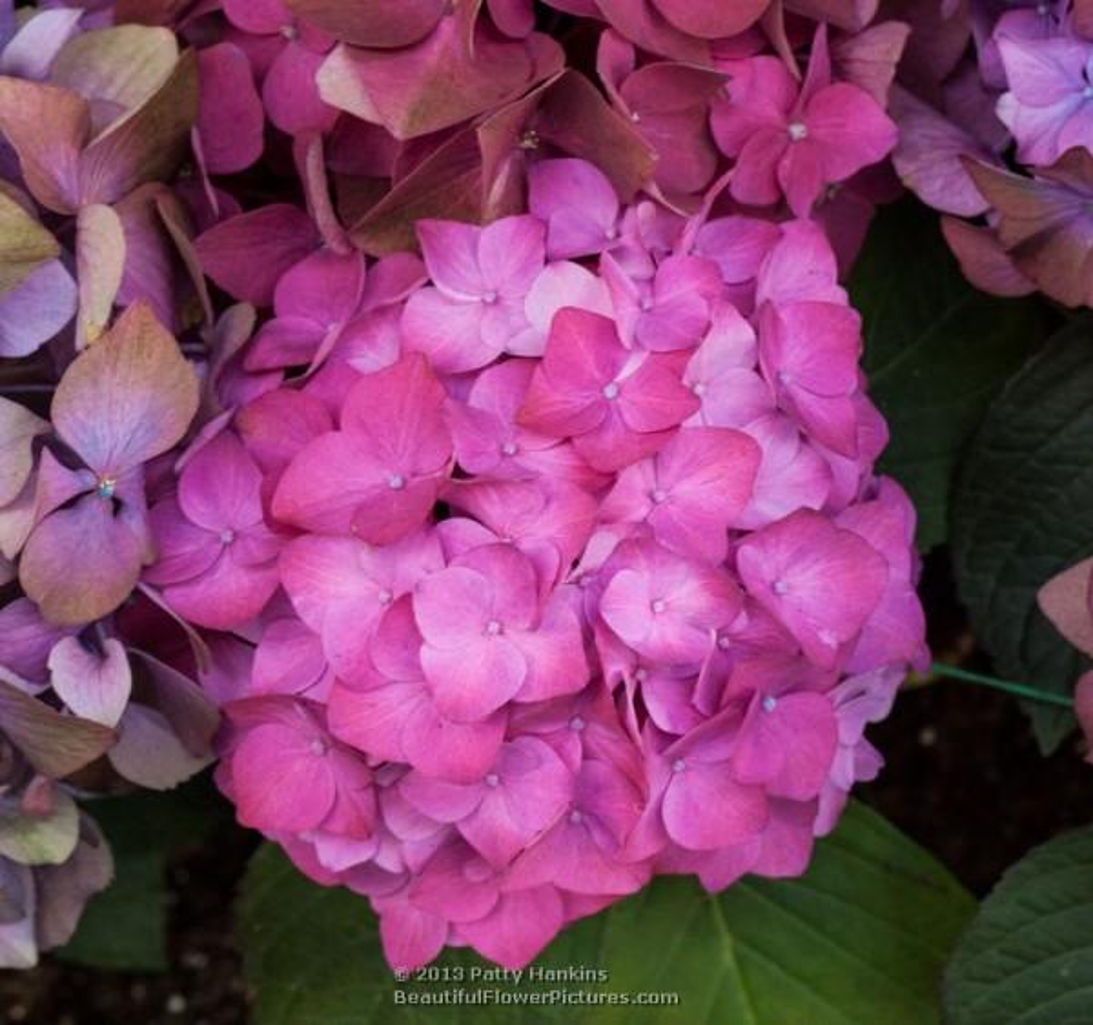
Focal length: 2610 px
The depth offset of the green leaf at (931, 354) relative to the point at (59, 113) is 15.2 centimetres.
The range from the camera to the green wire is 59.8 centimetres.
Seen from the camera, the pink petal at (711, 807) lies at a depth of 51.0 centimetres.
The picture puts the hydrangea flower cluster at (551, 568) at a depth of 48.6 centimetres.
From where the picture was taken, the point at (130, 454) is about 48.5 centimetres away.
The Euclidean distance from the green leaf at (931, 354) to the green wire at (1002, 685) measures 8.6 centimetres.
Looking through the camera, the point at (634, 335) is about 49.9 centimetres away.
